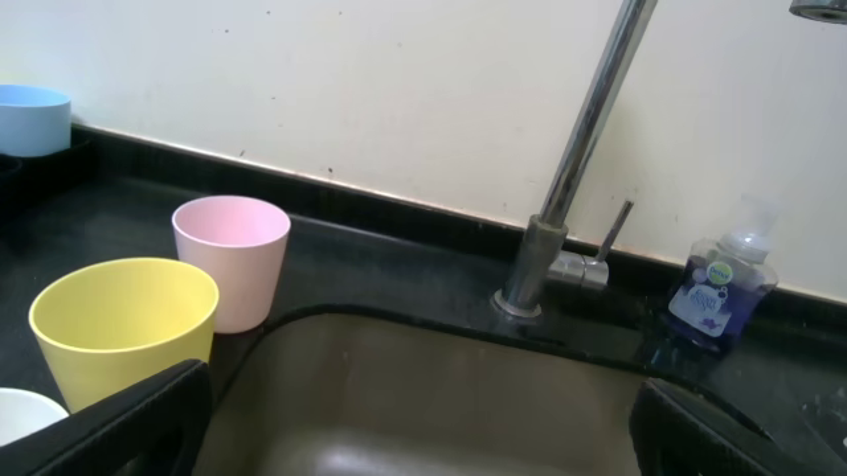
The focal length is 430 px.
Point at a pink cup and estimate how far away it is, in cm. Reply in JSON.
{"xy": [232, 259], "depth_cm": 27.8}
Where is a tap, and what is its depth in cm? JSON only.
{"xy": [582, 147], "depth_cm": 37.9}
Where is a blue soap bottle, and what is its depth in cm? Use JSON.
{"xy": [721, 284], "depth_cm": 45.0}
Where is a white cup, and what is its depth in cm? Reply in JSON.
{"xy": [20, 413], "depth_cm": 22.5}
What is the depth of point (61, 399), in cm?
23.8
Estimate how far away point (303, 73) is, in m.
0.46
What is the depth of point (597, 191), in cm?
50.7
